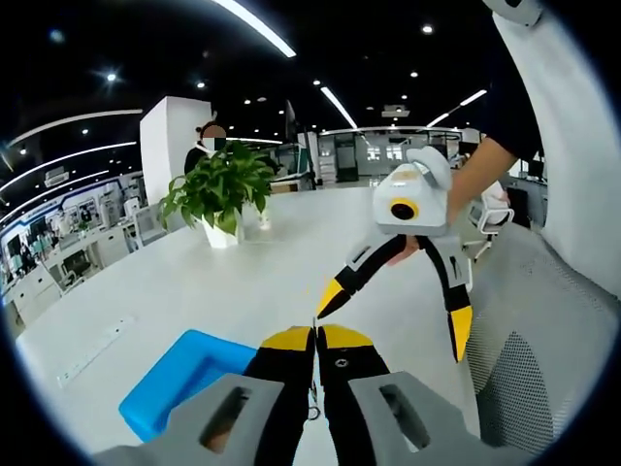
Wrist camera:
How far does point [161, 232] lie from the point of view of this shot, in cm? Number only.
197.3
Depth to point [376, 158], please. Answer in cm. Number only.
515.4
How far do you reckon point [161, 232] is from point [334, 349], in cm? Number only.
265.2
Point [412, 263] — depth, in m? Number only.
0.413
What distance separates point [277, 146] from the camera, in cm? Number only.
535.9
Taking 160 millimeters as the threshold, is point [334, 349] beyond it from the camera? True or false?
False.
